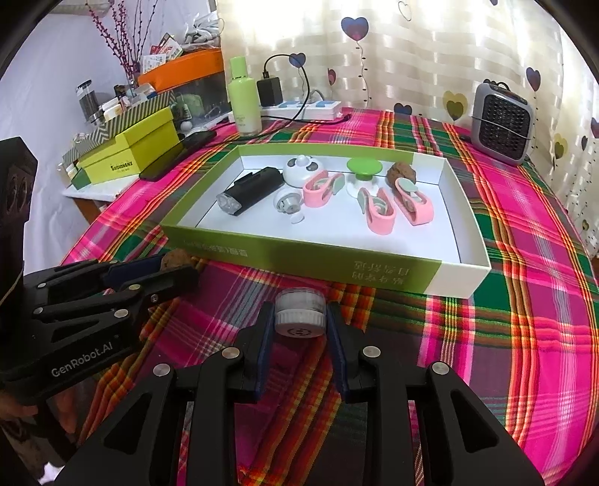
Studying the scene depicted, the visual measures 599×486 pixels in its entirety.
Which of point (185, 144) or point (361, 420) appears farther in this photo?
point (185, 144)

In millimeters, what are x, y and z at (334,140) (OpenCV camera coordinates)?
(54, -162, 307)

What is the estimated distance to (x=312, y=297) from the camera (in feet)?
0.37

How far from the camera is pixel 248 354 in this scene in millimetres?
77

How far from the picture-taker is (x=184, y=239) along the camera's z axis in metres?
0.17

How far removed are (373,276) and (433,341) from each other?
5.7cm

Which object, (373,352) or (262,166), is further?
(262,166)

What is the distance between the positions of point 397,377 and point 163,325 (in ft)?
0.51

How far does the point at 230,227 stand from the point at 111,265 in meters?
0.11

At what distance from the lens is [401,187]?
0.603 ft

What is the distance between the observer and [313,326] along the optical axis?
0.350 feet

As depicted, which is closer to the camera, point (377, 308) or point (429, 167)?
point (377, 308)

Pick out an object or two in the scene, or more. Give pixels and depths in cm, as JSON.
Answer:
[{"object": "small white jar", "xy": [299, 313], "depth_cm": 10.6}]

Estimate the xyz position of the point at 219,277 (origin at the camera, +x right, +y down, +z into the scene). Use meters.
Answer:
(-0.060, 0.020, 0.168)

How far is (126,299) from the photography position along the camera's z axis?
0.09 metres

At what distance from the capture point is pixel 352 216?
194 millimetres

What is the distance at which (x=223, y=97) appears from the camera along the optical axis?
52.4 centimetres

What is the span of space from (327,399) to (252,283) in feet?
0.30
